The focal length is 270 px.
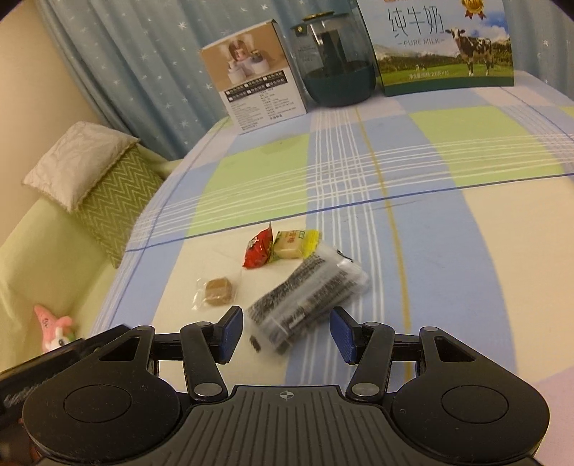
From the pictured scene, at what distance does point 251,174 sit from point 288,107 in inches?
6.78

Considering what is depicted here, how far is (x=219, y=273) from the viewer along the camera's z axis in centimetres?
24.2

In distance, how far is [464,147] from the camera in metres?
0.232

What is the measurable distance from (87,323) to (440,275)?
1.147 m

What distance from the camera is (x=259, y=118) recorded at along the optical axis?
17.34 inches

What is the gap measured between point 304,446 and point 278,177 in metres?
0.297

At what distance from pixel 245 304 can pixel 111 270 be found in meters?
1.055

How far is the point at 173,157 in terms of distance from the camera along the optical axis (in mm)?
1213

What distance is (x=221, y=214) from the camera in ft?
0.998

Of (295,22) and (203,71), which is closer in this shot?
(295,22)

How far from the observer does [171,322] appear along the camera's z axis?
0.224 m

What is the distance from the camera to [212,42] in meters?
0.657

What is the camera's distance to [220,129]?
21.58 inches

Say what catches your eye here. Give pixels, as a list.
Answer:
- black-and-clear packet [309,298]

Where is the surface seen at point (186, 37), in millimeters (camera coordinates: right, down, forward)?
(-332, -696, 642)

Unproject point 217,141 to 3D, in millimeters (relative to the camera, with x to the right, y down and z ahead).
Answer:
(-137, -209, 490)

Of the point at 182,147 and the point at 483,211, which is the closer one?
the point at 483,211

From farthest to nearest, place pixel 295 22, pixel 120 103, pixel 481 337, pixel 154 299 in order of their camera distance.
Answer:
pixel 120 103, pixel 295 22, pixel 154 299, pixel 481 337
